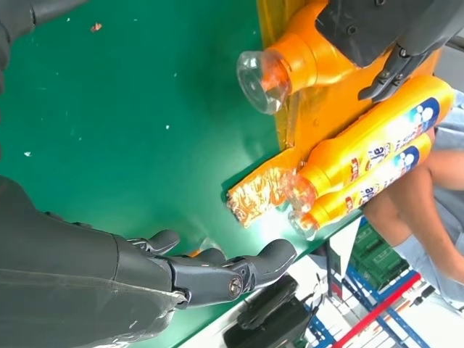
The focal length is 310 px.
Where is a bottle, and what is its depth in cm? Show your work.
Location: (402, 117)
Edges: (286, 197), (448, 85)
Span in pixels = √((448 - 286)² + (197 - 85)²) = 197 px
Real span ≈ 29.5 cm
Distance = focal length · real span / span in pixels = 310 · 29.5 / 197 = 46.4 cm
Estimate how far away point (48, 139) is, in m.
0.275
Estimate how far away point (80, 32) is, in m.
0.237
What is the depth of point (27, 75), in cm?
23.6
